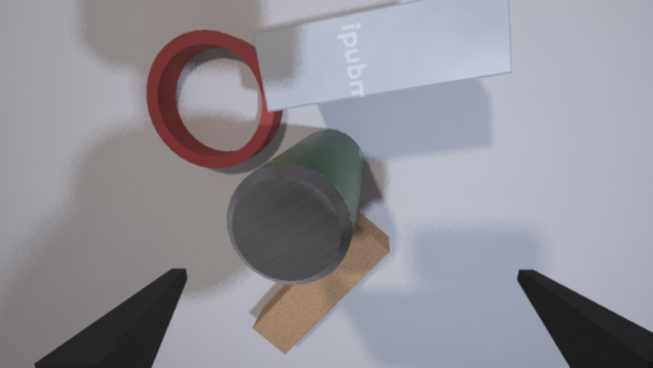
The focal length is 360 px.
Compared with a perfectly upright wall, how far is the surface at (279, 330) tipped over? 90°
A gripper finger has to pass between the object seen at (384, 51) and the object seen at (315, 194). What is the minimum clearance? 2 centimeters
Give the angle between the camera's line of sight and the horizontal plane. 73°
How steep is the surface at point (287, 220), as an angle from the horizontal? 0°
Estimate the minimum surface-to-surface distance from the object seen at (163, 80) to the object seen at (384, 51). 2 centimeters
